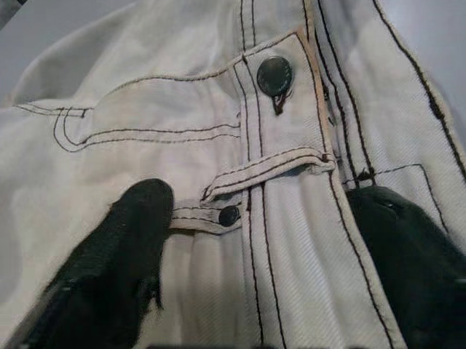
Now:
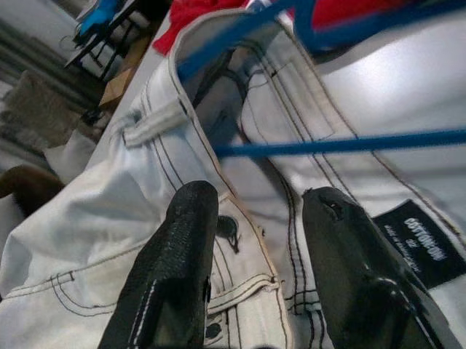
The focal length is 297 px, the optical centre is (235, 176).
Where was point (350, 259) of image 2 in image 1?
on the gripper
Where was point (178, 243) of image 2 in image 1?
on the gripper
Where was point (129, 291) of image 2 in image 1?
on the gripper
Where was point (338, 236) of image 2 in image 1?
on the gripper
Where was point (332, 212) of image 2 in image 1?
on the gripper
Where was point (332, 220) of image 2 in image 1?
on the gripper
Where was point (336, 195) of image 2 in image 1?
on the gripper
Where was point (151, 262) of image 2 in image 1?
on the gripper
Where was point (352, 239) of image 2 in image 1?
on the gripper
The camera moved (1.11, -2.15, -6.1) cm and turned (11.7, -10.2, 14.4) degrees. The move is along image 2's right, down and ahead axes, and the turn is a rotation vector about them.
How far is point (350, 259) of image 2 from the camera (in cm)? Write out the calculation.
In image 1: it moves with the camera, so can't triangulate
Estimated depth ≈ 6.5 cm
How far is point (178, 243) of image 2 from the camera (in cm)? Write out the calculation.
In image 1: it moves with the camera, so can't triangulate
Estimated depth ≈ 6.6 cm
